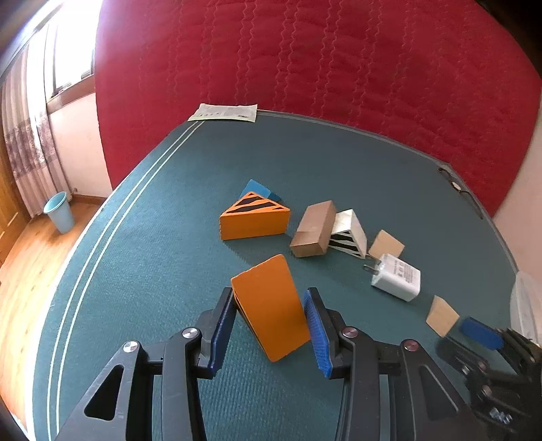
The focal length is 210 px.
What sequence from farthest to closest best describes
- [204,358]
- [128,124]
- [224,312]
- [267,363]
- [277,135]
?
1. [128,124]
2. [277,135]
3. [267,363]
4. [224,312]
5. [204,358]

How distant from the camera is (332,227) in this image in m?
0.180

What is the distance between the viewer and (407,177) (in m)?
0.321

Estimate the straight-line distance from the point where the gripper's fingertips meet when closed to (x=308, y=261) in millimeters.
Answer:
58

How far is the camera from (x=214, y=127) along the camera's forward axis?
34.8 cm

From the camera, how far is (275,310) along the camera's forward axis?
10.1 centimetres

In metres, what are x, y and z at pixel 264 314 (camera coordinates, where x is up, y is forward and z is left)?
(-0.038, 0.099, 0.004)

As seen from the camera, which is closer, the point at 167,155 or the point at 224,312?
the point at 224,312

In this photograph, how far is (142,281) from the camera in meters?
0.143

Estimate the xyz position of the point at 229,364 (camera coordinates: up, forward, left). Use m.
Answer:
(-0.081, 0.115, 0.028)

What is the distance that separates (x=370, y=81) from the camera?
0.375m

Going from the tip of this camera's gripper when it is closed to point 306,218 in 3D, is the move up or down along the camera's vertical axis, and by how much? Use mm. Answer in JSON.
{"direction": "up", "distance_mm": 53}

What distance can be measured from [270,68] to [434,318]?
56.5 centimetres

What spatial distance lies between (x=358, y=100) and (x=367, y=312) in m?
0.513

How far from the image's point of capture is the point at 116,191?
0.207 meters

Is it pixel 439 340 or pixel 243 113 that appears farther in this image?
pixel 243 113

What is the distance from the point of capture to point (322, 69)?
0.373 meters

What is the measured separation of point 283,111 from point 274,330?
1.702ft

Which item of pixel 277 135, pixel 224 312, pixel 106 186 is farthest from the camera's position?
pixel 106 186

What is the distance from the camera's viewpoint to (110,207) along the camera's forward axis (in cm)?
18.9

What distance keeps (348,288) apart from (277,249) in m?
0.069

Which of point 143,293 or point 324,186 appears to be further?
point 324,186

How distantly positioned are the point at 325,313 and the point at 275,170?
8.39 inches

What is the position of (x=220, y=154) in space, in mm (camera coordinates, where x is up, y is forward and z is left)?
(120, 278, 76)

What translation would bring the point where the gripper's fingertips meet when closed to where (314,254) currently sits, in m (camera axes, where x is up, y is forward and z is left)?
(0.021, 0.036, -0.034)

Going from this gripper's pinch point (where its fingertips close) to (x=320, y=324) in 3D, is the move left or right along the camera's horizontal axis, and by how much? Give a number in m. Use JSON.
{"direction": "right", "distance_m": 0.021}

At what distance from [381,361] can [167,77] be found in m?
0.669
